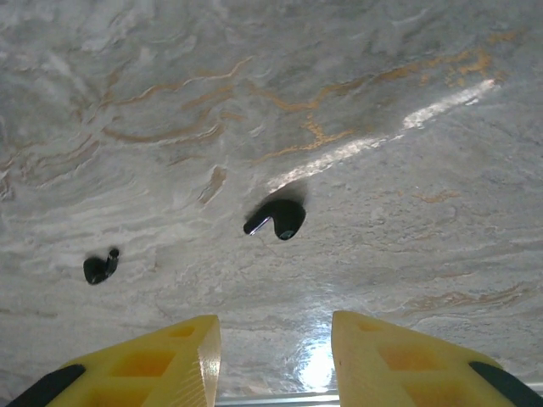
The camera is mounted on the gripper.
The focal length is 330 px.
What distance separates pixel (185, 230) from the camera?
17 cm
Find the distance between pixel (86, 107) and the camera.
13 cm
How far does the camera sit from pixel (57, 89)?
13 cm
